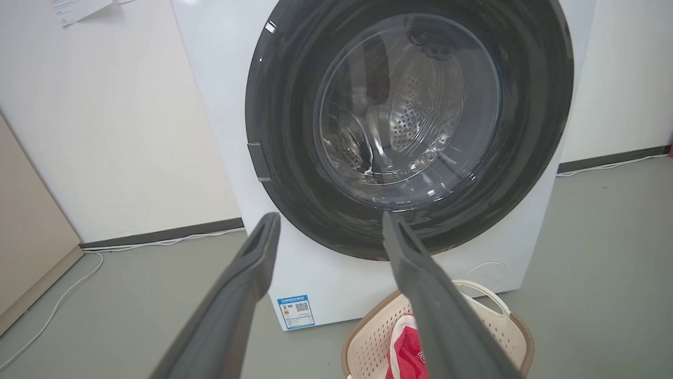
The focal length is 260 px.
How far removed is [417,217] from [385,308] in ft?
0.643

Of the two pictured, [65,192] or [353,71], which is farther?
[65,192]

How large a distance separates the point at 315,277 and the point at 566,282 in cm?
63.5

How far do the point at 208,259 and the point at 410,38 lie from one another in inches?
38.48

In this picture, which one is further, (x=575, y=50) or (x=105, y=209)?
(x=105, y=209)

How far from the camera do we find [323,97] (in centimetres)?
39.0

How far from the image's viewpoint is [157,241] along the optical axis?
1.143m

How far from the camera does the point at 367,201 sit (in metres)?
0.466

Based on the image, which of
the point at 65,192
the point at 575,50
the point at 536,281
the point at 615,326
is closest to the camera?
the point at 575,50

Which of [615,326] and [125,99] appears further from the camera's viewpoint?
[125,99]

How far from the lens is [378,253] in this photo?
19.13 inches

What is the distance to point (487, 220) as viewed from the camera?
1.491 ft

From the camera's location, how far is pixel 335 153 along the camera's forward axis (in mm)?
442

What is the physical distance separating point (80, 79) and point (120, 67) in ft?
0.503

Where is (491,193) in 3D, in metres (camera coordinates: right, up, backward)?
(0.269, -0.023, -0.438)

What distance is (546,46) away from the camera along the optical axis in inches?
13.40

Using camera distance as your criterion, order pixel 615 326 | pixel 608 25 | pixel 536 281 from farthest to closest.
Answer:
1. pixel 608 25
2. pixel 536 281
3. pixel 615 326

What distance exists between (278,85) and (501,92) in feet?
1.086

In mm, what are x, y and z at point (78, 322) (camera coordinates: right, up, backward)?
(-827, -457, -774)

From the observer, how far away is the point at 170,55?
0.824 meters

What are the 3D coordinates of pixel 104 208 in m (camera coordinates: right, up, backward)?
(-0.987, -0.121, -1.063)

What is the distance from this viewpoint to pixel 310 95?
1.235 ft

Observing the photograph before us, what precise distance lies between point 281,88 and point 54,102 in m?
1.049
